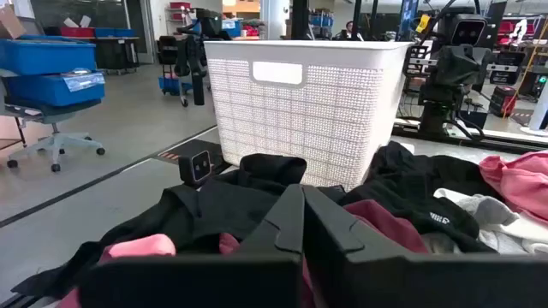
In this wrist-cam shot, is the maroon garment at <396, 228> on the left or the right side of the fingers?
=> right
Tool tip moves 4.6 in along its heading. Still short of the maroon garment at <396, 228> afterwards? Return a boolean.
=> false
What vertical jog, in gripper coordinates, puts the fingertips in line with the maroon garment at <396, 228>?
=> down by 2.4 in
